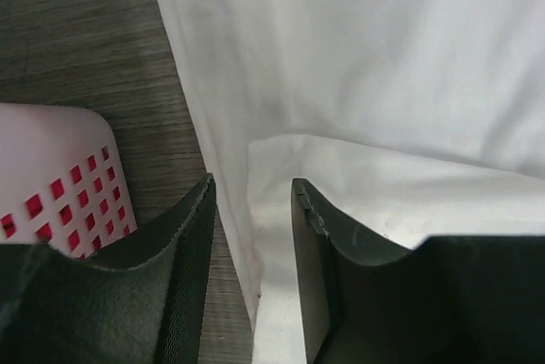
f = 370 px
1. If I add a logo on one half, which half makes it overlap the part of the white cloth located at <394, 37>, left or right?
Right.
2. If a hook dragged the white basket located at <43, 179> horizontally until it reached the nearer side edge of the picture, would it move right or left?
Left.
